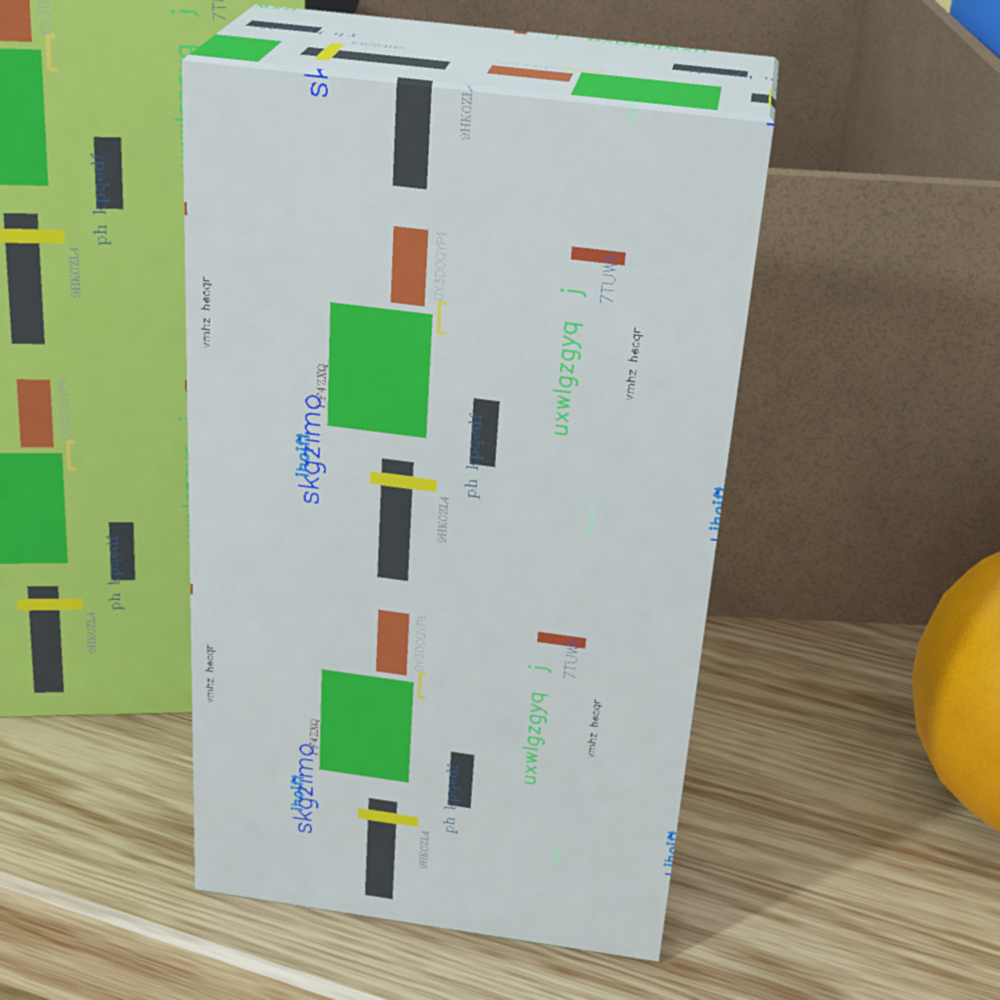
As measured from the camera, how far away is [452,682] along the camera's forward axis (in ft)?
1.09

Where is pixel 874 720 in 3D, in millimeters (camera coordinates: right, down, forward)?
(90, 53, 436)

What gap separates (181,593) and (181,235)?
0.08 m

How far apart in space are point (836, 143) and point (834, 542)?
30.1cm

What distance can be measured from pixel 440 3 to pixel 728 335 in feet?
1.42

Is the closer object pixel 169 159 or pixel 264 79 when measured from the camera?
pixel 264 79

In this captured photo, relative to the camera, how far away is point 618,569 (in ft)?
1.04

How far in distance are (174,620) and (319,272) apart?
0.435 feet

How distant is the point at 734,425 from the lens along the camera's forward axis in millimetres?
449

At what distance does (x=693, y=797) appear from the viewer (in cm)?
40.4

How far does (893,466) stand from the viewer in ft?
1.49

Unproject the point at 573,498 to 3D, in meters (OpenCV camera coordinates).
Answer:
(0.013, 0.000, 0.311)

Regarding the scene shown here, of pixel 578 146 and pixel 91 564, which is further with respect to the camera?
pixel 91 564

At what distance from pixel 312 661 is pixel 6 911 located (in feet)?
0.30

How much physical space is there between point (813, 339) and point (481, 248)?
16.6cm

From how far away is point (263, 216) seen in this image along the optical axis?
297 mm

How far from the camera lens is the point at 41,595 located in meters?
0.40

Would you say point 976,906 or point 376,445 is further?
point 976,906

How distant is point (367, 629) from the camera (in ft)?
1.08

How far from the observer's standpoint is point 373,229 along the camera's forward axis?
0.967 feet

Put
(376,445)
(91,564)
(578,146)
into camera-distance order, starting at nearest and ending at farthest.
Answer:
(578,146) < (376,445) < (91,564)

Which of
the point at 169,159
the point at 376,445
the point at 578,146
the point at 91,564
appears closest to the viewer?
the point at 578,146

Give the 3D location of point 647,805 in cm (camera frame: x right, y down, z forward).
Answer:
(2.8, 5.7, 33.8)
